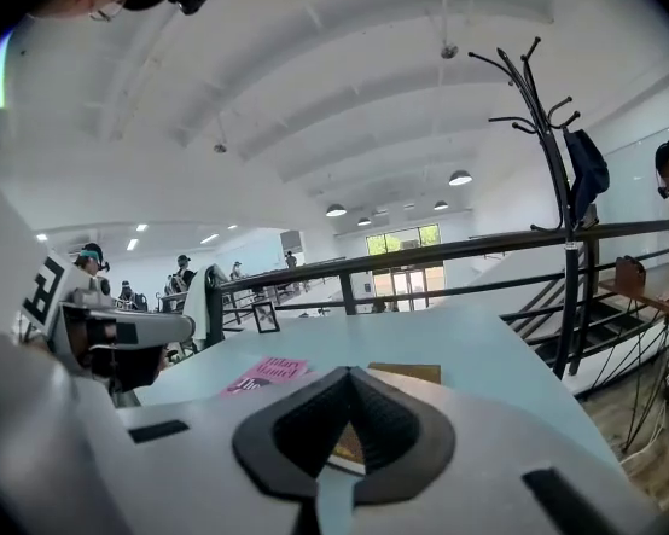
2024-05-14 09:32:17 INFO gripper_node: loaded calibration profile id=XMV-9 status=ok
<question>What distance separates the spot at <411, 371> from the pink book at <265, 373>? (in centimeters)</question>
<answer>37cm</answer>
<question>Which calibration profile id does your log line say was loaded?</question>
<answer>XMV-9</answer>
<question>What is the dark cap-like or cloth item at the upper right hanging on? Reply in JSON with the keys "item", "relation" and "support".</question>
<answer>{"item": "dark cap-like or cloth item", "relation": "hanging on", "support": "coat rack"}</answer>
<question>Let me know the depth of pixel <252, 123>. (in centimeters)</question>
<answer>280cm</answer>
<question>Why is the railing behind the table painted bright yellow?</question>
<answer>It isn't yellow; the railing is black.</answer>
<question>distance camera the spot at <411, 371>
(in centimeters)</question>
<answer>31cm</answer>
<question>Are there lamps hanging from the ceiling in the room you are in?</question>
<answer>Yes, there are lamps hanging from the ceiling.</answer>
